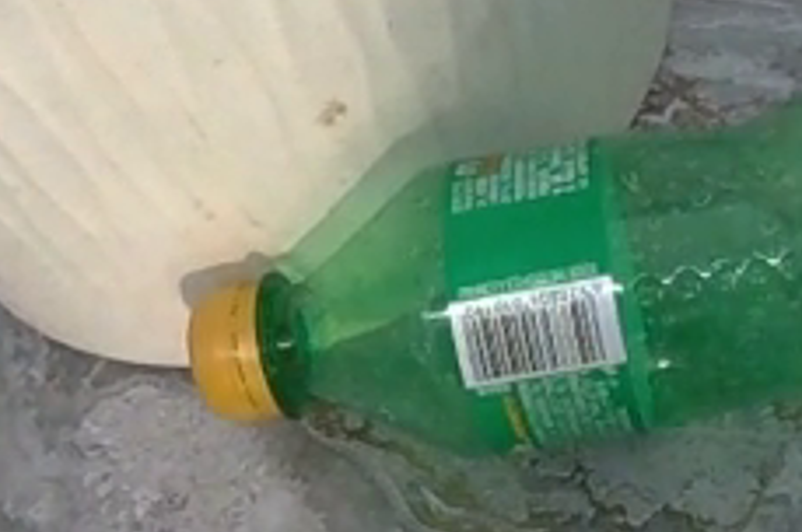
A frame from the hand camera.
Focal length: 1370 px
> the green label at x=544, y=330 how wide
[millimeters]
34 millimeters or so.
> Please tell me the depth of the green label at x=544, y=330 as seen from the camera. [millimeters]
Maybe 255 millimeters.
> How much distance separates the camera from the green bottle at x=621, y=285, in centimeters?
The green bottle at x=621, y=285 sits about 25.0 centimeters away.
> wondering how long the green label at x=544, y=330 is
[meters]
About 0.057 meters.
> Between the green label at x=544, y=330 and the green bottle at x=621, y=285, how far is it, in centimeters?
Best guess: 1.6 centimeters.
